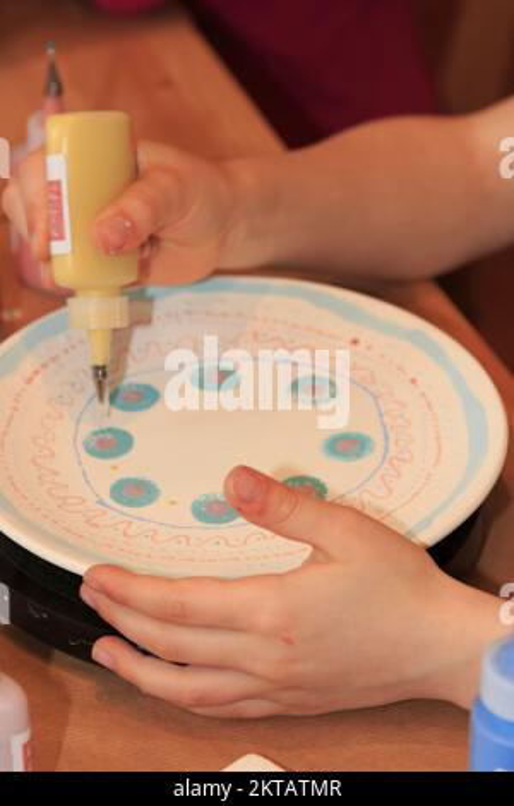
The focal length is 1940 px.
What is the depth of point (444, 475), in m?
0.78
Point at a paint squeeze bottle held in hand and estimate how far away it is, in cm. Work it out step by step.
Position in the image: (74, 215)
Edges: (84, 112), (101, 400)
Apparent size = √((101 − 84)² + (400 − 112)²) = 289 px
Real size ≈ 11.9 cm
Distance = focal length × real size ÷ apparent size = 1940 × 11.9 ÷ 289 = 79.9 cm
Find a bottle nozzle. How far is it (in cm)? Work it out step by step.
Position in the image: (52, 74)
Edges: (50, 42), (53, 96)
Apparent size = √((53 − 50)² + (96 − 42)²) = 54 px
Real size ≈ 2.6 cm
Distance = focal length × real size ÷ apparent size = 1940 × 2.6 ÷ 54 = 93.4 cm
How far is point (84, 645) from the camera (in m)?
0.73
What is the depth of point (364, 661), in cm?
70.4
